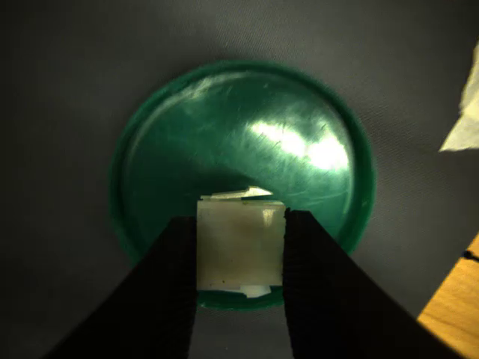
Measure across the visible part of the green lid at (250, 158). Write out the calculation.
True size ≈ 9.2 cm
Edges: (111, 165), (370, 152)
Size in the image = sqrt((370 - 111)^2 + (165 - 152)^2) = 259 px
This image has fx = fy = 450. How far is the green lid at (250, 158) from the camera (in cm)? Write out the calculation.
Depth = focal length * true size / size in the image = 450 * 9.2 / 259 = 16.0 cm
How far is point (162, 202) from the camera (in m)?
0.16
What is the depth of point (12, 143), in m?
0.16
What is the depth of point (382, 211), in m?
0.18
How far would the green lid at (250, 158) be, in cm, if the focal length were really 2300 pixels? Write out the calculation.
Depth = focal length * true size / size in the image = 2300 * 9.2 / 259 = 81.7 cm
